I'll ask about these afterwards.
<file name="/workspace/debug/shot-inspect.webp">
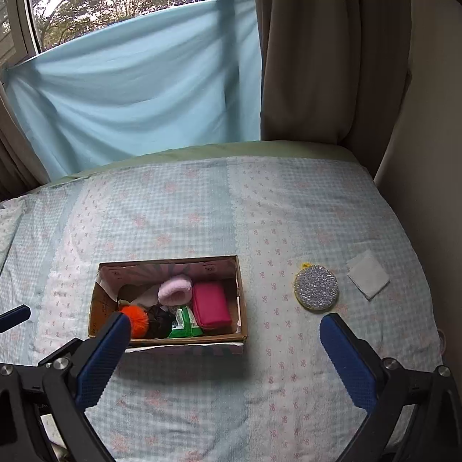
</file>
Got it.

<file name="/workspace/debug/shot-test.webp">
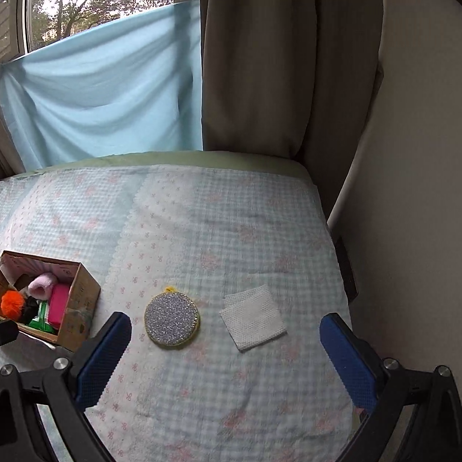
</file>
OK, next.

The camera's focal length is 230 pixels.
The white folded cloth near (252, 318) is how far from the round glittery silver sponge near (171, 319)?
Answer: 150 millimeters
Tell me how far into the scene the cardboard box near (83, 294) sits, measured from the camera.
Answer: 377 millimeters
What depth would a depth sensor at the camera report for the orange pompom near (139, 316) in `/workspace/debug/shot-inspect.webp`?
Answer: 436 millimeters
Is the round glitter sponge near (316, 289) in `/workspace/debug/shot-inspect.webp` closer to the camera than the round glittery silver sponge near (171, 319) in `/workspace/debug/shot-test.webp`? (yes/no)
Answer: No
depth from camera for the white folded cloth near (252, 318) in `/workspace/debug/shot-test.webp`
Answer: 409 millimeters
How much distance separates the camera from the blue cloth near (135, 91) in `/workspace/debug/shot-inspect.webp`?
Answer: 753 millimeters
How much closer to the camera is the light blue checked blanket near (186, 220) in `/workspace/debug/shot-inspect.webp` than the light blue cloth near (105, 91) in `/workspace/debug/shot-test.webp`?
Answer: 94 millimeters
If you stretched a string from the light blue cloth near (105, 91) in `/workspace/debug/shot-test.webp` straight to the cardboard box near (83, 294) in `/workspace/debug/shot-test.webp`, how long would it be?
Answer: 911 millimeters
